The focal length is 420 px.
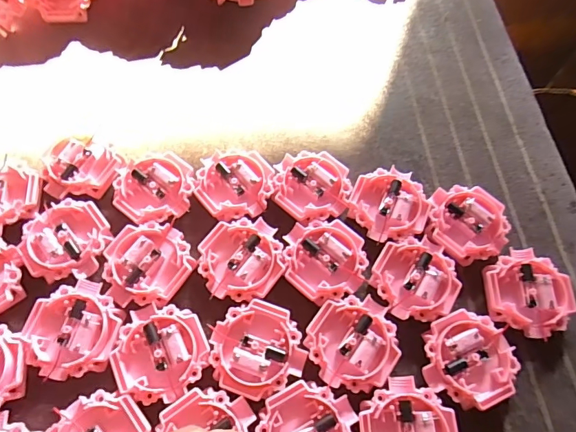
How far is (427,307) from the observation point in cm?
25.5

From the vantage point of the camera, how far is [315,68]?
1.155ft

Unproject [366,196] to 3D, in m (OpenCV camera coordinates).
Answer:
(0.055, -0.014, 0.296)

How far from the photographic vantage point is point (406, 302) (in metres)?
0.260

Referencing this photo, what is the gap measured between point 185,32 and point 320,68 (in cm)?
12.1

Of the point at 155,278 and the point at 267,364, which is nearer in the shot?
the point at 267,364

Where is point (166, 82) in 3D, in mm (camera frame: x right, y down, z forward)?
(-98, -108, 339)

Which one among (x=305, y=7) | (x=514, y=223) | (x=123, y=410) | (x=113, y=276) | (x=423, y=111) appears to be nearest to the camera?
(x=123, y=410)

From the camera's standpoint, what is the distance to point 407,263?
0.891 feet

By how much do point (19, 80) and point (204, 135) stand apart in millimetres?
159

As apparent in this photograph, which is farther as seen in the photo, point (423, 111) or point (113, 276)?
point (423, 111)

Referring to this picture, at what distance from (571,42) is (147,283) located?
44.10 inches

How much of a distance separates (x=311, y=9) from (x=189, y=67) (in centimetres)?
12.4

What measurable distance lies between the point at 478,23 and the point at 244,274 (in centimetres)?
31.1

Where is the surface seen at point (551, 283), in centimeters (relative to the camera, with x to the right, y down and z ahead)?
(16.6, 4.3, 26.3)

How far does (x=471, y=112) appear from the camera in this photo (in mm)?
335

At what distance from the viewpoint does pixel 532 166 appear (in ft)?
1.038

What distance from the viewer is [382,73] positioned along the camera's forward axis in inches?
13.72

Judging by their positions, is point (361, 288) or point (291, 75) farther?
point (291, 75)

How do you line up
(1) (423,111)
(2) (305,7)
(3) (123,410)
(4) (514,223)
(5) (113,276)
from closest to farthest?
(3) (123,410)
(5) (113,276)
(4) (514,223)
(1) (423,111)
(2) (305,7)

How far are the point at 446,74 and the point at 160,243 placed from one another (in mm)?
267

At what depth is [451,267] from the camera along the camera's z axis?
26.6cm

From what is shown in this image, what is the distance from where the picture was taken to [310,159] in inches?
11.59
